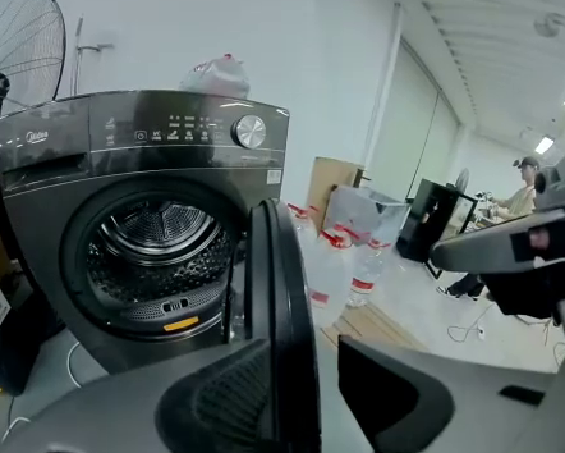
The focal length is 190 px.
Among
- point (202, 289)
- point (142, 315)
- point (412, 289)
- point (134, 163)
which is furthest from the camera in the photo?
point (412, 289)

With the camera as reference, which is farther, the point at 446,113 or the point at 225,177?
the point at 446,113

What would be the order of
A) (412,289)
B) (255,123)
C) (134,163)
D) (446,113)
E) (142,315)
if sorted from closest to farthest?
(134,163) < (255,123) < (142,315) < (412,289) < (446,113)

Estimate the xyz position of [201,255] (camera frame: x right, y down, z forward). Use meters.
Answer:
(-0.376, 0.128, 0.858)

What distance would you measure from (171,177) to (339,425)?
992mm

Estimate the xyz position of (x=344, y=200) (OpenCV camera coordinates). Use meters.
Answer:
(0.493, -0.217, 1.496)

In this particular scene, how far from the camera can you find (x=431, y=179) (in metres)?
3.285

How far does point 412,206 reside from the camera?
7.376 ft

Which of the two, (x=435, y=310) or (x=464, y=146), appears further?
(x=464, y=146)

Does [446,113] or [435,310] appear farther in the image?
[446,113]

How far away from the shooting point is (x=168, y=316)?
48.4 centimetres

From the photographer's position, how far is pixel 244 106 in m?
0.358

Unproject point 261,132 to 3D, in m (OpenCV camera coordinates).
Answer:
(-0.045, -0.195, 0.385)

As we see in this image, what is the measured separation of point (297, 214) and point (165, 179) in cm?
82.6

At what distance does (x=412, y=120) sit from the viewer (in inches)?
84.12

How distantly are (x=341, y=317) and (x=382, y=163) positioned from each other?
1.866m

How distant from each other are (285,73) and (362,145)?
966 millimetres

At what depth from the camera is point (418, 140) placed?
2406mm

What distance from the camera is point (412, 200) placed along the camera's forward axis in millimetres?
3046

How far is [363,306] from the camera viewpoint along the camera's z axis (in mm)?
1202

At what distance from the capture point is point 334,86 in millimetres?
1232

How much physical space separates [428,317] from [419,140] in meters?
2.563

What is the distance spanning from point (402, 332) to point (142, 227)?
1592mm
